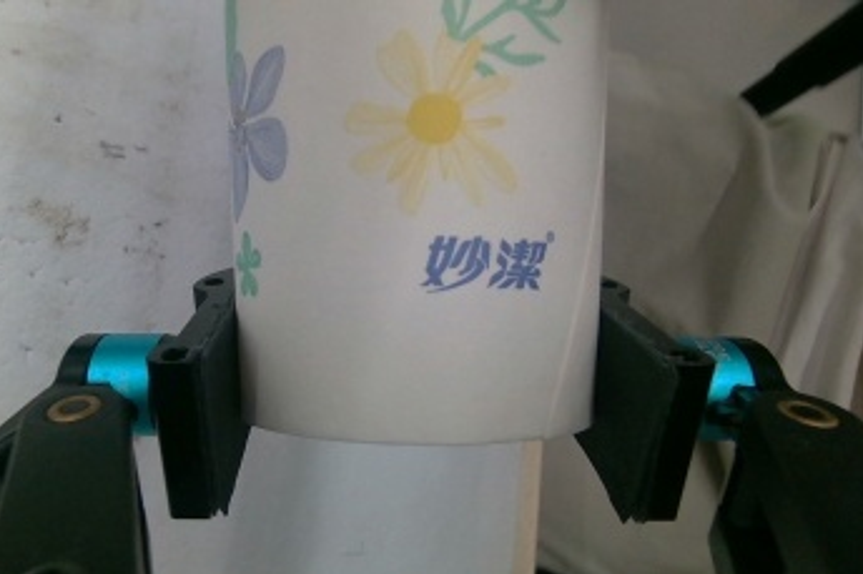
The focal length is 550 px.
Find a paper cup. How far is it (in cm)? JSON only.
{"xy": [417, 106], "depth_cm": 5.5}
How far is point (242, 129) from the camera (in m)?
0.07
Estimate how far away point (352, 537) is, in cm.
19.3
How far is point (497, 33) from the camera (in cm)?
5.5
